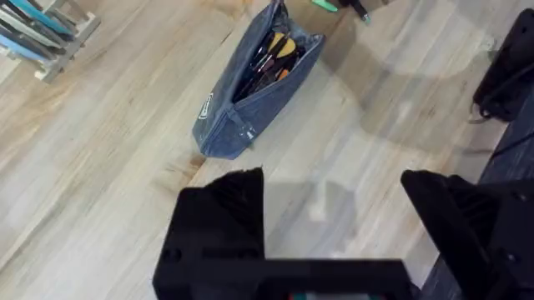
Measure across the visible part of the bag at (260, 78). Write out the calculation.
Actual span ≈ 23.3 cm
Edge pixels: (213, 156), (295, 23)
Apparent span = √((295 - 213)² + (156 - 23)²) = 156 px
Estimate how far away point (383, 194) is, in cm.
45.2
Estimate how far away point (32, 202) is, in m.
0.424
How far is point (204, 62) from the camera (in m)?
0.474
